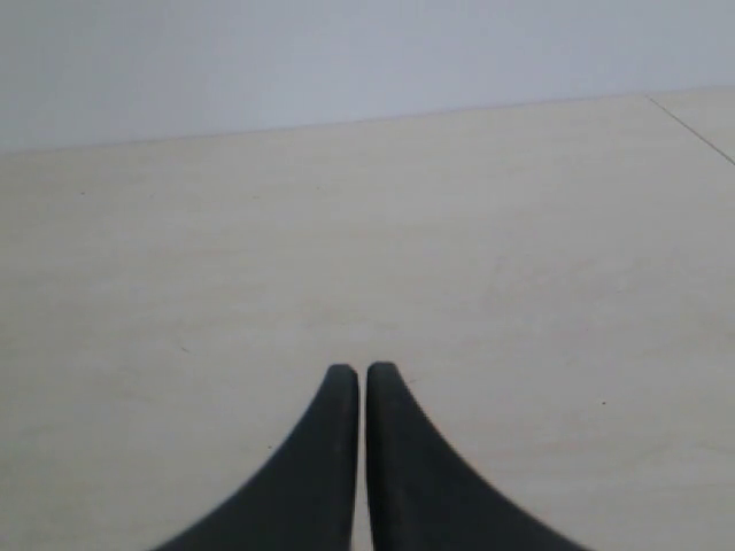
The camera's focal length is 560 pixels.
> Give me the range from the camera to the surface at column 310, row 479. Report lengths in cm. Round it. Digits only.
7
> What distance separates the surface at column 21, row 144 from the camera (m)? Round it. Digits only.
0.66
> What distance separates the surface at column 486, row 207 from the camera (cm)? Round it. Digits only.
50
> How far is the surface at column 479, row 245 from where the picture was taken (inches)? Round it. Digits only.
18
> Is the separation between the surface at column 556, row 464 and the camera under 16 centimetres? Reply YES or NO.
NO
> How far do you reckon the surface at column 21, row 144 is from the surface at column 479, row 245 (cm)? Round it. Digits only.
55
